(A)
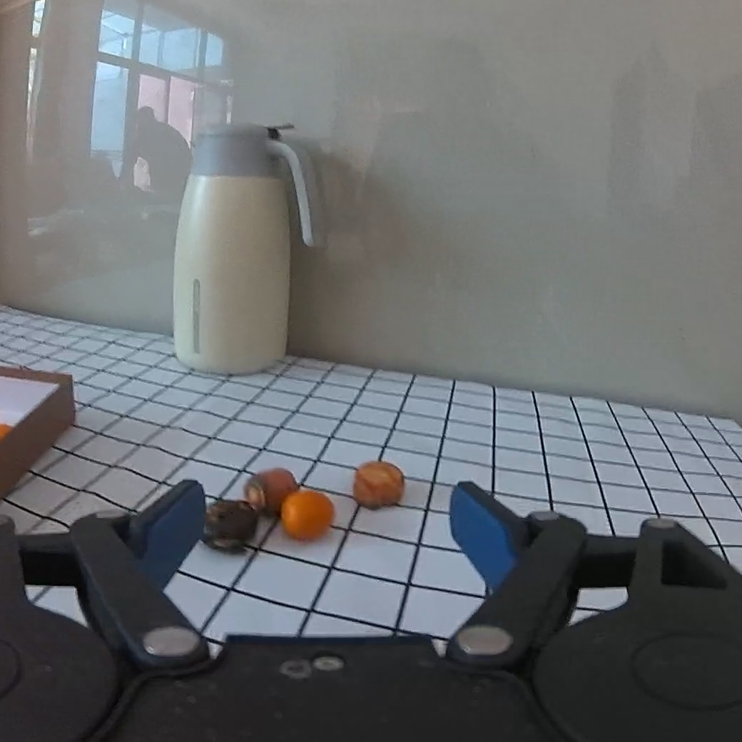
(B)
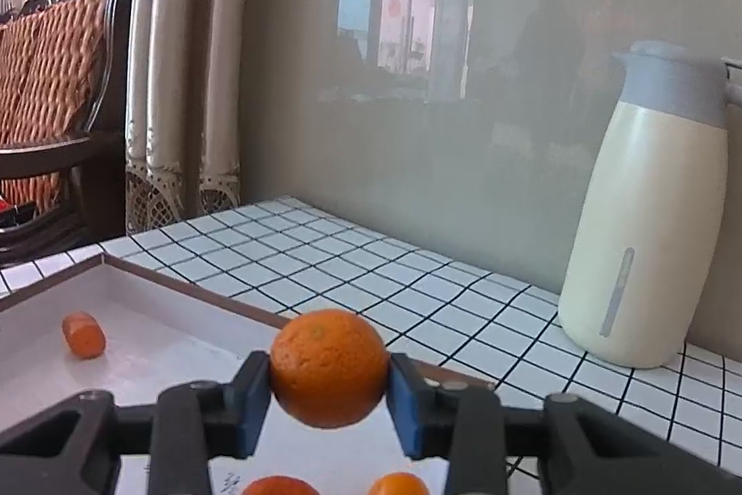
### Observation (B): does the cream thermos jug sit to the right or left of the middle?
right

